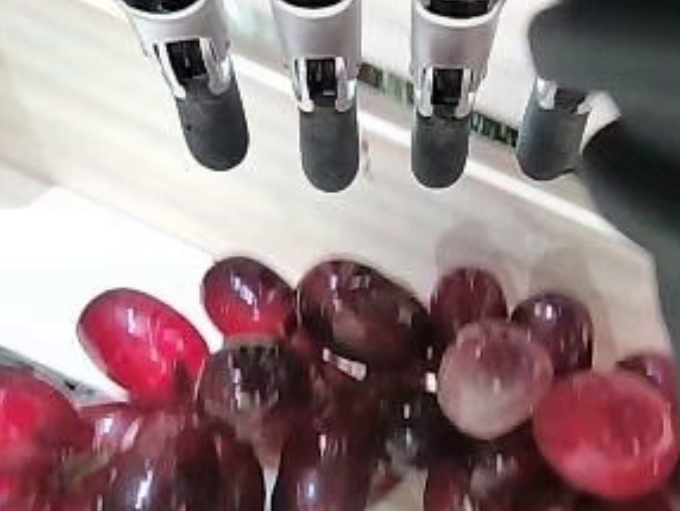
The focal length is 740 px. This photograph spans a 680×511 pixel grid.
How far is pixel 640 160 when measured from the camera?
0.06 metres

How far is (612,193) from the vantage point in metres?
0.06

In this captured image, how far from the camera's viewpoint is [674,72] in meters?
0.05

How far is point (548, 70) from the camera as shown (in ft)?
0.20

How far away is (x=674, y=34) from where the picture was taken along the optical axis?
0.157 ft

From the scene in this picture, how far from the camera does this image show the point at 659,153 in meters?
0.06

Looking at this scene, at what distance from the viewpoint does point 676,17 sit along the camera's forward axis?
48mm

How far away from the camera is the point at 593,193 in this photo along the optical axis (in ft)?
0.20

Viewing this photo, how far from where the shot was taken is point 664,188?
5.5cm
